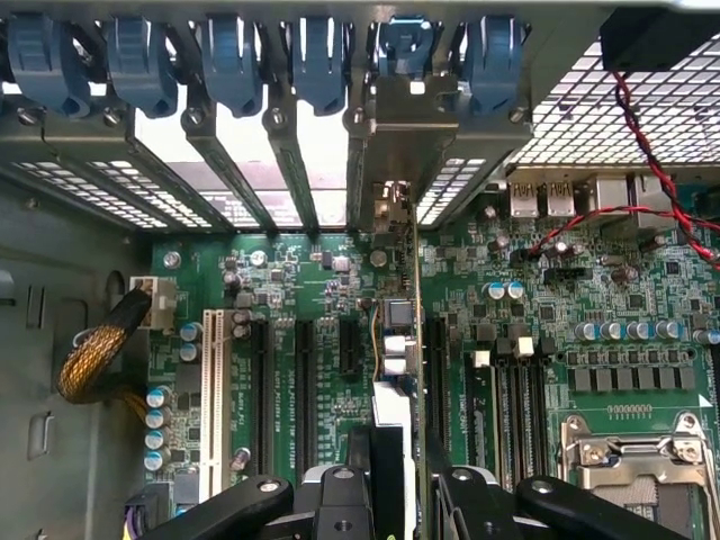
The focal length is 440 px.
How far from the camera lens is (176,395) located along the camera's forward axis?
0.678ft

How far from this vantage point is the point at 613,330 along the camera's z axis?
0.214 metres

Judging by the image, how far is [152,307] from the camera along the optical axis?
189 millimetres

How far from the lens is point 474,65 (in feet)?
0.328

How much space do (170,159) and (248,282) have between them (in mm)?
95

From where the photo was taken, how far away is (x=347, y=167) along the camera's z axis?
0.134 m

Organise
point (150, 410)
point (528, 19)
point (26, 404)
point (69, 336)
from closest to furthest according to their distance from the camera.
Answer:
point (528, 19), point (26, 404), point (69, 336), point (150, 410)

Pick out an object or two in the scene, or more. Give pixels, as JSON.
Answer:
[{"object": "gpu", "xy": [396, 321]}]

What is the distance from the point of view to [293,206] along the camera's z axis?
184 millimetres

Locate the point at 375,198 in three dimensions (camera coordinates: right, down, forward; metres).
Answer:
(0.006, -0.028, 0.162)

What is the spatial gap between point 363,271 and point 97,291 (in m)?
0.117

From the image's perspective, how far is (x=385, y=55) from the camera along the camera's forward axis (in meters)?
0.104

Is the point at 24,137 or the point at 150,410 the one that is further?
the point at 150,410

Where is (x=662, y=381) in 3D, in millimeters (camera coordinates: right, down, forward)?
(147, 52, 213)

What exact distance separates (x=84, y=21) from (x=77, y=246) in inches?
3.90

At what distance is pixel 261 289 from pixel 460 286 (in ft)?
0.321

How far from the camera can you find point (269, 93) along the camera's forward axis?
10.9 centimetres

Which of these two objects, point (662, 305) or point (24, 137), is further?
point (662, 305)
